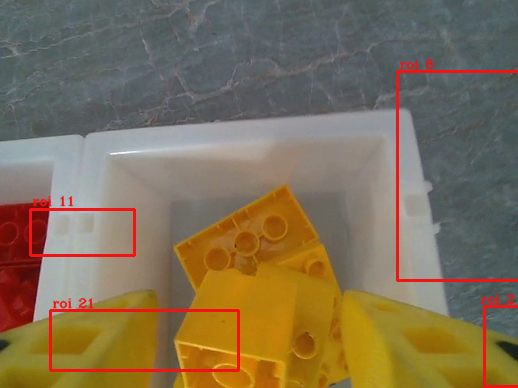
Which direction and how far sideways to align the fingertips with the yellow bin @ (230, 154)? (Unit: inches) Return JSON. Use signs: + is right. {"right_in": -0.3}
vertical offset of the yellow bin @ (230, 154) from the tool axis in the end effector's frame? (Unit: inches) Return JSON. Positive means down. {"down_in": -1.1}
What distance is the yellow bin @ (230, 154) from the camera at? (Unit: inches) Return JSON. {"result_in": 4.9}
